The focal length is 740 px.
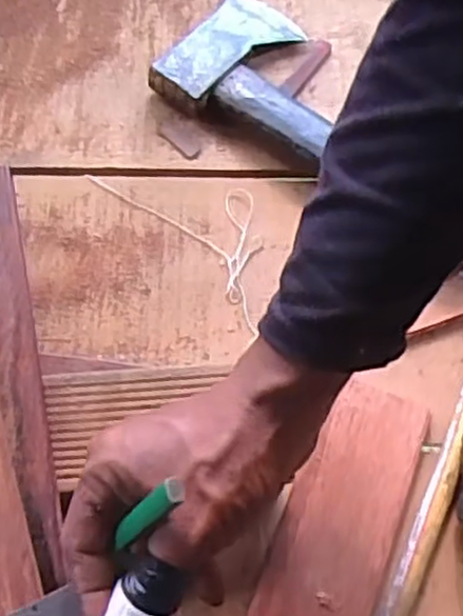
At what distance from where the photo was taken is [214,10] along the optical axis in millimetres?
593

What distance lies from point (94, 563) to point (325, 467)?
0.17m

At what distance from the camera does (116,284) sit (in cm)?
50.2

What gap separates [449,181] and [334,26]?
362 mm

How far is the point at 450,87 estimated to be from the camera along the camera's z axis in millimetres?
259

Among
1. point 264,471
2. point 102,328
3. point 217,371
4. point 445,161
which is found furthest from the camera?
point 102,328

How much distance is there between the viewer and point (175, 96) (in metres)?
0.55

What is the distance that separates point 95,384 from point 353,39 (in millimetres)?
349

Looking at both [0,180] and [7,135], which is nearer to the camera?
[0,180]

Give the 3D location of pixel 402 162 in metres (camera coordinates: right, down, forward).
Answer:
(0.062, -0.053, 0.274)

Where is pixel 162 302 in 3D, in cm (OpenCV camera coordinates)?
(-4.7, -0.4, 50.0)

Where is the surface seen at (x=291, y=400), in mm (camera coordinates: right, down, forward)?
(25, 38, 313)

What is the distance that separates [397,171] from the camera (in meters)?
0.28

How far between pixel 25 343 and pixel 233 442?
0.534 ft

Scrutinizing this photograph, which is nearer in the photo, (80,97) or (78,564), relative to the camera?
(78,564)

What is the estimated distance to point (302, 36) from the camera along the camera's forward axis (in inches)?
22.77

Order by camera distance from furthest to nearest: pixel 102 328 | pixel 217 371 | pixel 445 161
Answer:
pixel 102 328 > pixel 217 371 > pixel 445 161

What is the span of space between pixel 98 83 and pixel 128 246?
14.1cm

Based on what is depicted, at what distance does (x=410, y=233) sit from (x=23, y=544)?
24.3 cm

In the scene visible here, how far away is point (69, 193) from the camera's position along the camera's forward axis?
52.7cm

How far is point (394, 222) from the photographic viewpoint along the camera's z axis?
0.28m

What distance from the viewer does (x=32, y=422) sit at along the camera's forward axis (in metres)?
0.40

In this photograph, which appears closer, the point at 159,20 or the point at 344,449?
the point at 344,449
